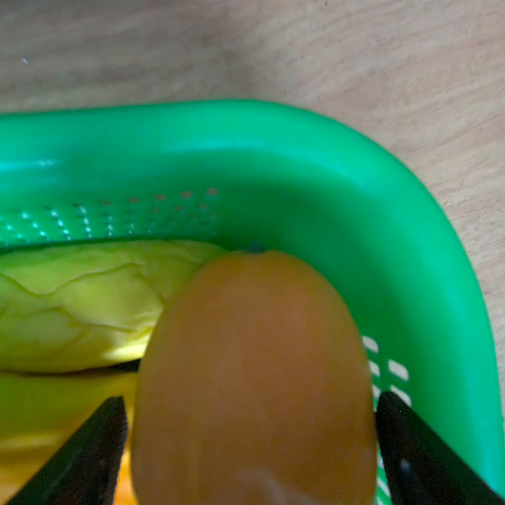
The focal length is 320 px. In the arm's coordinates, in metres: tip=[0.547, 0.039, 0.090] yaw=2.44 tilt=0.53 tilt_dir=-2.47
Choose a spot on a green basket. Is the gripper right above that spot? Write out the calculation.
Green basket: at (324, 155)
Where the gripper would land: (244, 412)
Error right in the picture ≈ 0.018 m
Error up in the picture ≈ 0.069 m
Picture right, in the arm's axes = (cos(yaw), sin(yaw)) = (cos(2.44), sin(2.44)) = (-0.764, 0.645)
Picture up, in the arm's axes = (-sin(yaw), cos(yaw)) = (-0.645, -0.764)
Move = error right × picture right + error up × picture up = 0.018 × (-0.764, 0.645) + 0.069 × (-0.645, -0.764) = (-0.058, -0.041) m
Goal = tip + move = (0.547, 0.039) + (-0.058, -0.041) = (0.489, -0.002) m
Distance to move = √((-0.058)² + (-0.041)²) = 0.071 m
Lined up (within 0.02 m)? 0.071 ≥ 0.02, so no
